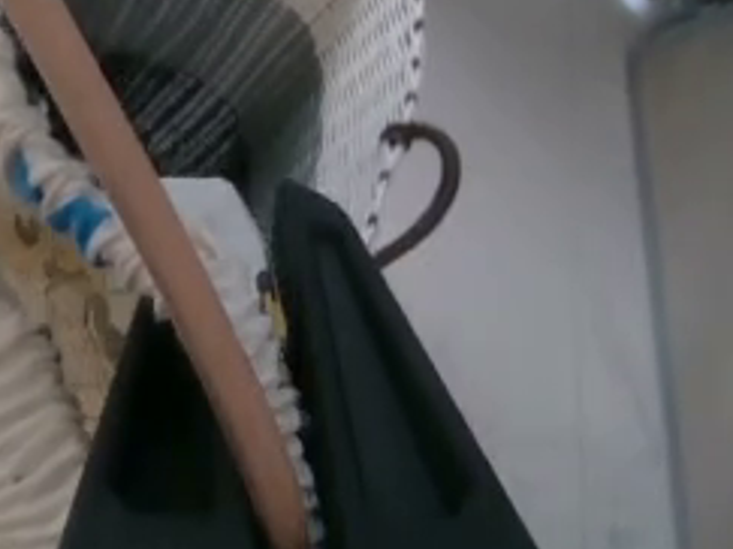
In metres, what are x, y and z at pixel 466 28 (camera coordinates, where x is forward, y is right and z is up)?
(1.499, 0.140, 0.368)

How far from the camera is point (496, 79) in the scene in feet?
4.951

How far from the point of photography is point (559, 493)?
1.390 meters

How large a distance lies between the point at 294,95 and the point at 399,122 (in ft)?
0.823

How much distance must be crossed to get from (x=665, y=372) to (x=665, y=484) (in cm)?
16.1

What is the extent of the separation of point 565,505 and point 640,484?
0.147m

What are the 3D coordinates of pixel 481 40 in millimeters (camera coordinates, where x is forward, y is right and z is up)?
(1509, 163, 351)

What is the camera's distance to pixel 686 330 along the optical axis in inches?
60.81

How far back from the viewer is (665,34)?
1.635 m

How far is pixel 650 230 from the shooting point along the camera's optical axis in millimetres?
1600

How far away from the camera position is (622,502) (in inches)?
57.05

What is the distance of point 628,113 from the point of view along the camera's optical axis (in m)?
1.629

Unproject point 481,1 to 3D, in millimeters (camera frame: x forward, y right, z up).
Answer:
(1527, 166, 415)

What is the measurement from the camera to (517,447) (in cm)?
137.2

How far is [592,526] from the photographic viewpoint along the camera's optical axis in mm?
1407
